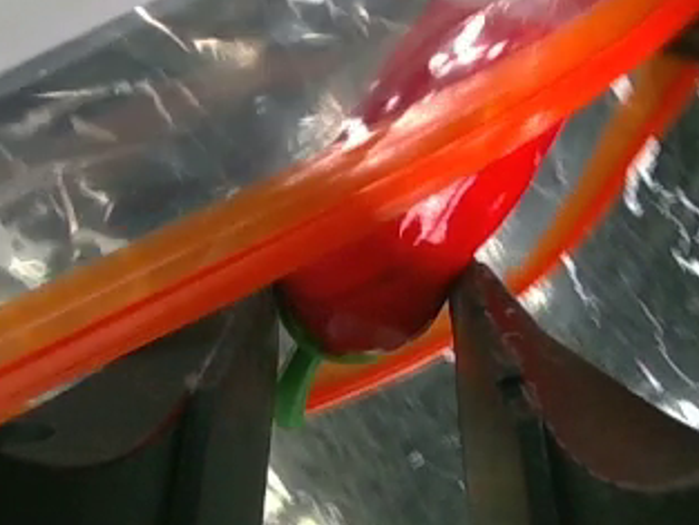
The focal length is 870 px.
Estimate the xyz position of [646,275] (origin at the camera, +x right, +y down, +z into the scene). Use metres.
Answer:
(0.090, 0.004, 0.263)

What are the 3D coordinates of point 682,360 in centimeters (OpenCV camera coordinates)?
(10.4, 3.0, 27.2)

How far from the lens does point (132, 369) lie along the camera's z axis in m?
0.093

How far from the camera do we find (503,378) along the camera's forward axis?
94mm

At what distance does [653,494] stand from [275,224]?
88 millimetres

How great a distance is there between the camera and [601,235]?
257mm

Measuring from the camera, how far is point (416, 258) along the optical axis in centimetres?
13.0

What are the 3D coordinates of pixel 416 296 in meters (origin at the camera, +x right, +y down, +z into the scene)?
(0.010, 0.005, 0.134)

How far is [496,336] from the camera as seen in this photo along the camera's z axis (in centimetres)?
10.5

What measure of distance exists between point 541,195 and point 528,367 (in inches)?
6.35

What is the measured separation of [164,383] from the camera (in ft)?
0.296

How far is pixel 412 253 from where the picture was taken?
12.9 centimetres

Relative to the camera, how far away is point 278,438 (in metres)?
0.095

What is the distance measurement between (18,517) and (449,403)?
52 millimetres

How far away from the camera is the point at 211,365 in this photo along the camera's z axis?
0.095 meters
